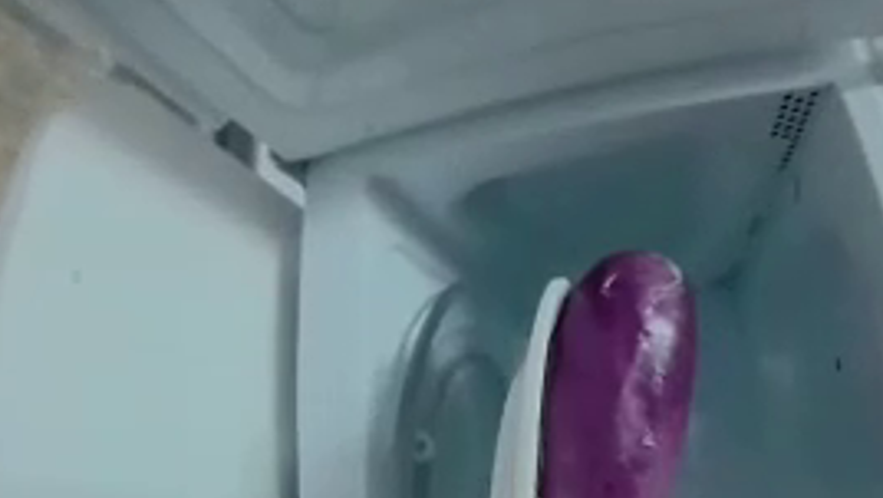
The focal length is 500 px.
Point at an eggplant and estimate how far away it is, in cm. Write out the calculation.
Pixel: (617, 404)
Opposite edges: (546, 400), (686, 417)
Span in pixels = √((686 - 546)² + (417 - 400)²) = 141 px
Real span ≈ 4.0 cm
Depth = focal length × real span / span in pixels = 500 × 4.0 / 141 = 14.2 cm
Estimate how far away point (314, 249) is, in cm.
18.0
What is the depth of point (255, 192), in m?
0.166
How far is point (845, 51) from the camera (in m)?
0.134
